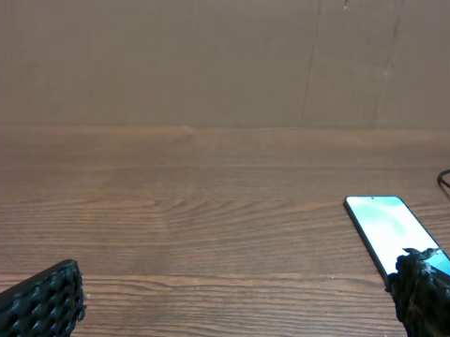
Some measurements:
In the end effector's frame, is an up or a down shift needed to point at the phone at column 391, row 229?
Move down.
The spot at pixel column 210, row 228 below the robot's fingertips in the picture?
No.
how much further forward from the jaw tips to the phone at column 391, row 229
That'd be 21 cm.
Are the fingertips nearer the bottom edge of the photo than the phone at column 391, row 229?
Yes.
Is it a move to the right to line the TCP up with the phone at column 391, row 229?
Yes.
